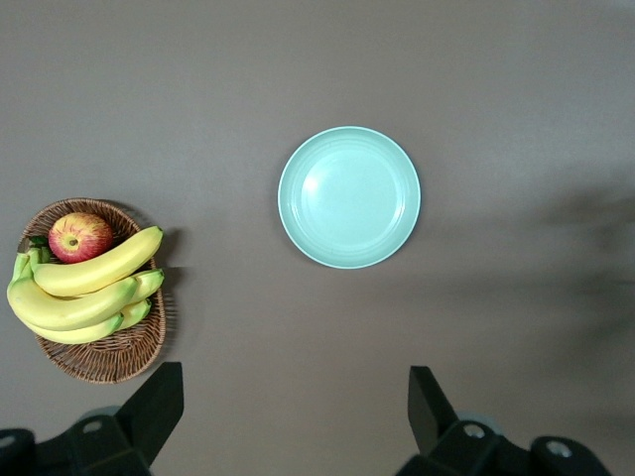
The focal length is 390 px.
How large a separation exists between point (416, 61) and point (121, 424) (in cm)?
55.8

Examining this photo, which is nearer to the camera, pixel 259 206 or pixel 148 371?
pixel 259 206

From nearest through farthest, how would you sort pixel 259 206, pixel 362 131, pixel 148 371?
1. pixel 362 131
2. pixel 259 206
3. pixel 148 371

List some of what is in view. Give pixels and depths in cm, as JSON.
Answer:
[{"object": "plate", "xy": [347, 196], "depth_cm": 55.5}, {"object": "bananas", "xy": [84, 288], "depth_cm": 50.0}, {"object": "basket", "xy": [114, 351], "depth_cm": 59.4}, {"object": "apple", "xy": [80, 237], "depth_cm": 50.9}]

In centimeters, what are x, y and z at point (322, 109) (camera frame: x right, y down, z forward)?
(0.3, -18.9, 54.7)

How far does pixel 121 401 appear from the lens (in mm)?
615

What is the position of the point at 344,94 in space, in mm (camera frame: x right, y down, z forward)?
(34, -209, 544)

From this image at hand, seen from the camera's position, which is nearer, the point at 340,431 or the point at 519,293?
the point at 519,293

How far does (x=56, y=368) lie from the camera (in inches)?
23.98

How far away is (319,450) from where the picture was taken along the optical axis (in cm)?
61.4

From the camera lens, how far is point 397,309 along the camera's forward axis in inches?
22.85

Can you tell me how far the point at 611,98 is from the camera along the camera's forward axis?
535mm

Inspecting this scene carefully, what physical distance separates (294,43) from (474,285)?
1.434 ft

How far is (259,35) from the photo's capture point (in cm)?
53.8

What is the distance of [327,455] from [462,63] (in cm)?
62.7

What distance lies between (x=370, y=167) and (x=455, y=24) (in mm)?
228

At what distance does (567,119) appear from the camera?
540 mm

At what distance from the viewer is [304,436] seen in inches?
24.08
